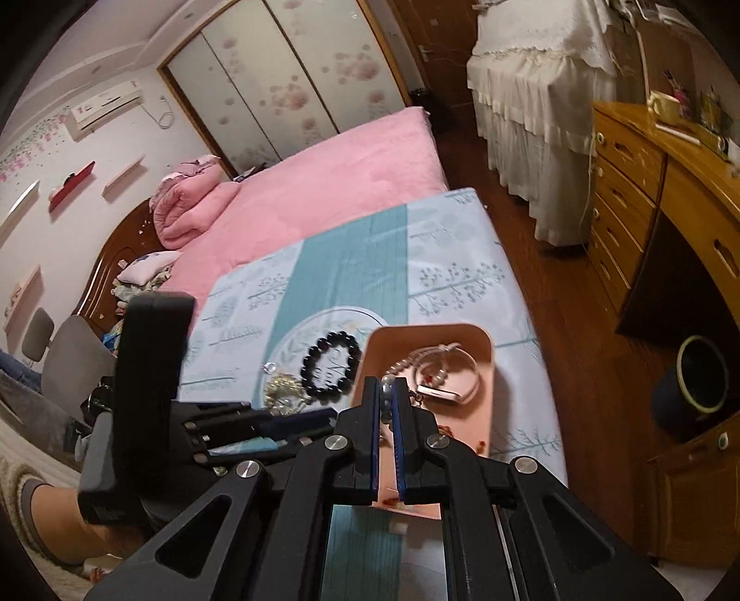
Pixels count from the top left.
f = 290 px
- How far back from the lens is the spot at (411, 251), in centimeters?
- 44 cm
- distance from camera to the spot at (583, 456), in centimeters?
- 64 cm
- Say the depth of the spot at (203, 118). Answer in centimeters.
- 203 cm
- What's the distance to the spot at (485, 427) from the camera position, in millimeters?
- 243 mm
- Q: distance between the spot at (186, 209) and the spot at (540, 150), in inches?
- 86 in
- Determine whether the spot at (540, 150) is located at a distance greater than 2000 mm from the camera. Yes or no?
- no
